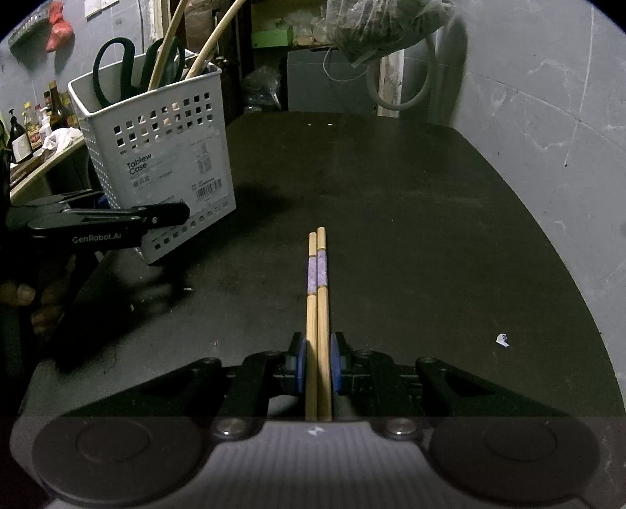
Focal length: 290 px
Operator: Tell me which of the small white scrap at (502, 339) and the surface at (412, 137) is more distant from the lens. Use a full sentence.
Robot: Between the small white scrap at (502, 339) and the surface at (412, 137), the greater distance from the camera belongs to the surface at (412, 137).
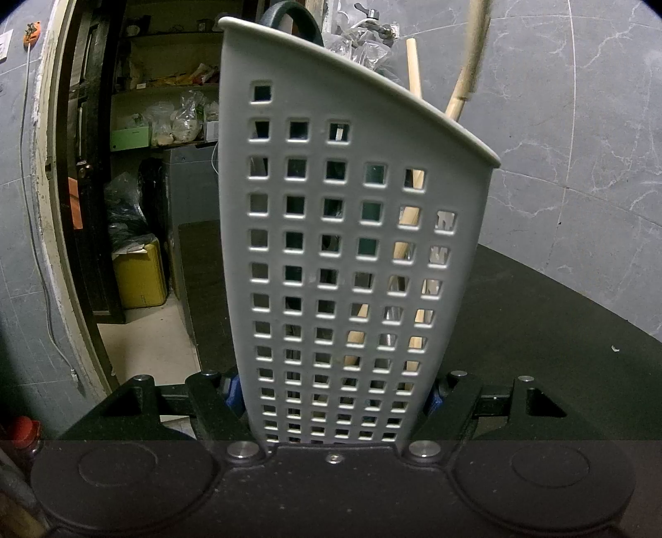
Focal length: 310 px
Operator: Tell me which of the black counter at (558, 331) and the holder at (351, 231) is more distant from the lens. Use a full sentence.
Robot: Between the black counter at (558, 331) and the holder at (351, 231), the greater distance from the camera belongs to the black counter.
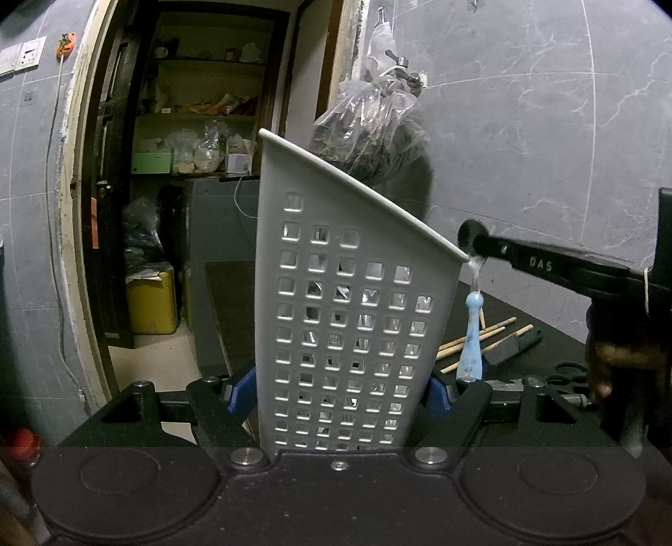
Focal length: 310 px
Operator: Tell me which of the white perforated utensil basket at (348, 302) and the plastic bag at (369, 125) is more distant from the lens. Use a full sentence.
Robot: Between the white perforated utensil basket at (348, 302) and the plastic bag at (369, 125), the greater distance from the camera belongs to the plastic bag.
